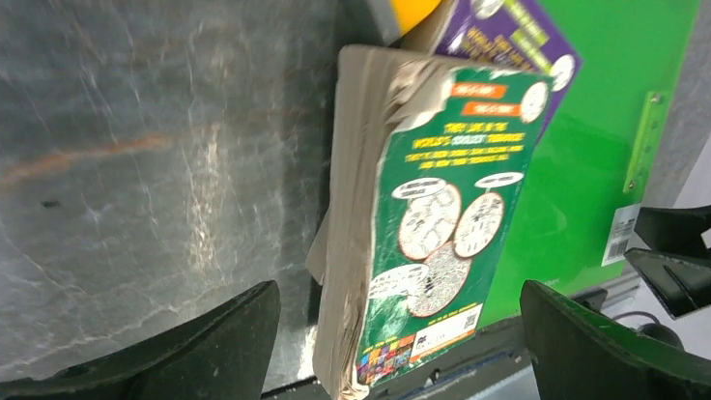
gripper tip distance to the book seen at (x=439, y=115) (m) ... 0.085
